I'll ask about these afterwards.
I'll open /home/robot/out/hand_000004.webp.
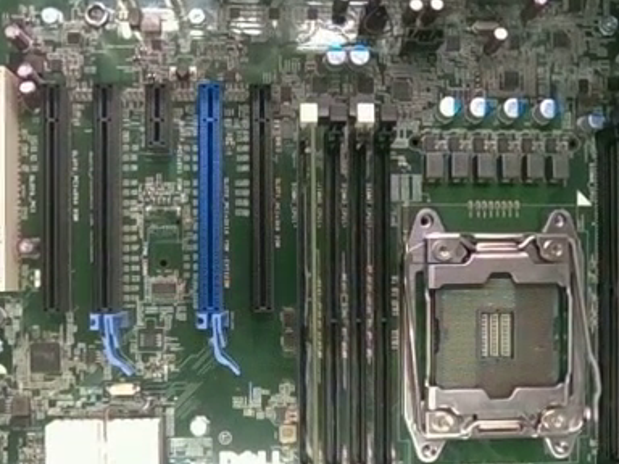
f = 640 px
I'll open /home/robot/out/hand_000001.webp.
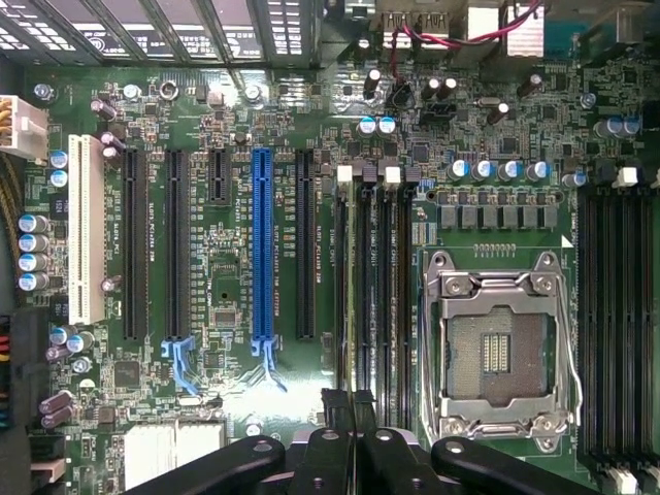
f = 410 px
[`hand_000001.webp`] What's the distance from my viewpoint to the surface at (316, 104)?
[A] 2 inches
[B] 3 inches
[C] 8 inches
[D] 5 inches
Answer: [C] 8 inches
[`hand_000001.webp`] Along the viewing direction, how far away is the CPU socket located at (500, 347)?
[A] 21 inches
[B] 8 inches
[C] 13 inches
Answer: [B] 8 inches
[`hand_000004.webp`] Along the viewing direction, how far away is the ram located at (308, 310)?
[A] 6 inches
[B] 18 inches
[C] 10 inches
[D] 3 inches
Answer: [C] 10 inches
